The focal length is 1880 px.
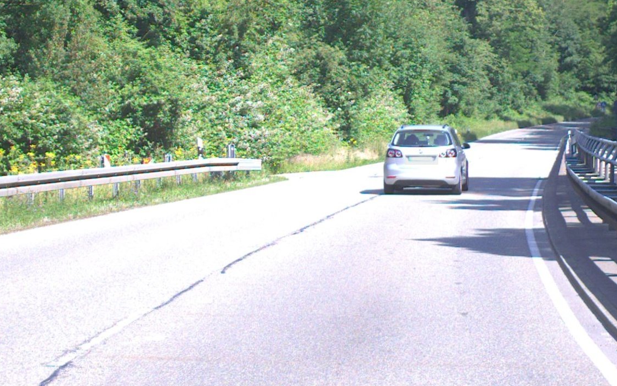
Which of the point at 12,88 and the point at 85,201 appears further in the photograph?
the point at 12,88

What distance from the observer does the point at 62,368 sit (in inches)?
455

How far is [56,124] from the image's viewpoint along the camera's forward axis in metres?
48.0

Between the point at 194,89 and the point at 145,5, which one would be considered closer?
the point at 194,89

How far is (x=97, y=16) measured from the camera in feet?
165

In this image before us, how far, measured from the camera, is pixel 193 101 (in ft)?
185

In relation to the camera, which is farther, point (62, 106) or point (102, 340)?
point (62, 106)

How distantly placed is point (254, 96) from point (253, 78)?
199 centimetres

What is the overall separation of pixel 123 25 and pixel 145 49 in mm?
4770

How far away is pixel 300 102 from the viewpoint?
6519 centimetres

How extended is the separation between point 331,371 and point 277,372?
13.6 inches

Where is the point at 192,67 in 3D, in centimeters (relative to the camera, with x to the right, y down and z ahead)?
(-349, -375, 5671)

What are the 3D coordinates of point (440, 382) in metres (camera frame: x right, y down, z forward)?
(0.78, 1.12, 11.17)

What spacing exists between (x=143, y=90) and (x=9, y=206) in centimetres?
2624

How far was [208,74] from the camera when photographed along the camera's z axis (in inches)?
2528

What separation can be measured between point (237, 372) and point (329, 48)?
6731 cm

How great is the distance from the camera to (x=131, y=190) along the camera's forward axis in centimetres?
3611

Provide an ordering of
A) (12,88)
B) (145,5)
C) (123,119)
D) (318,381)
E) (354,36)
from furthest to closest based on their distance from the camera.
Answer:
(354,36) > (145,5) > (123,119) > (12,88) > (318,381)

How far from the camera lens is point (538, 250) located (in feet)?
74.8

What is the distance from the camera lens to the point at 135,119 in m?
53.6

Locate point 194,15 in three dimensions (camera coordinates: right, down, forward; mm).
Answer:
(-3981, -6189, 65948)

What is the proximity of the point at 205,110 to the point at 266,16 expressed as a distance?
738 centimetres

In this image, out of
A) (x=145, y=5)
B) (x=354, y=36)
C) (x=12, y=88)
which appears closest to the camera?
(x=12, y=88)
